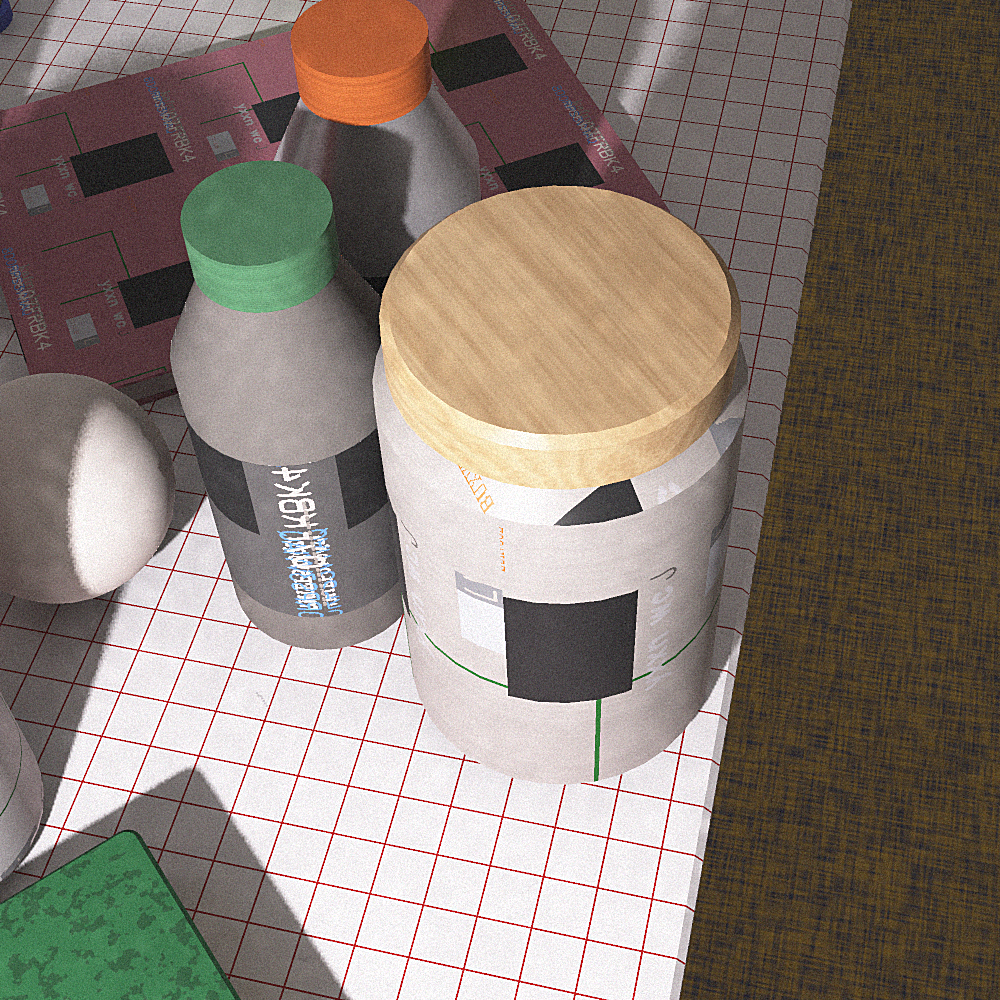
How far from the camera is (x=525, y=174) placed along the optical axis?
496mm

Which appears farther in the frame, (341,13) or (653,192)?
(653,192)

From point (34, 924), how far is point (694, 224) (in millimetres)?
277

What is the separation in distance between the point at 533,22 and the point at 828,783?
745 millimetres

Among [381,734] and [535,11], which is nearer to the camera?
[381,734]

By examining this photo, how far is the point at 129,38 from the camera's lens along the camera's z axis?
558 millimetres

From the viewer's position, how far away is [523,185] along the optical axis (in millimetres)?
493

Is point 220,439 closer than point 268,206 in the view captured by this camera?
No

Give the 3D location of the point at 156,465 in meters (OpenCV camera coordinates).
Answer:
(-0.083, -0.008, 0.397)

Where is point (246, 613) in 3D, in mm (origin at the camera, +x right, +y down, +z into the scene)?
(-64, 29, 414)

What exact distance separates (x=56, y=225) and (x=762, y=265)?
209 millimetres

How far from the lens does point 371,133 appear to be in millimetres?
363

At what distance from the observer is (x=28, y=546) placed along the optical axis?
382 millimetres

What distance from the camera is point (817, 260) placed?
1465 millimetres

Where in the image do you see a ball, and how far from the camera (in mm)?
[78,488], 381 mm

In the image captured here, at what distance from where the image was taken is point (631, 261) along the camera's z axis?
309mm

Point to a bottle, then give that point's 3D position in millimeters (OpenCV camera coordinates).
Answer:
(286, 406), at (-44, -19, 338)

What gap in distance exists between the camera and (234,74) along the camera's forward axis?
20.83 inches
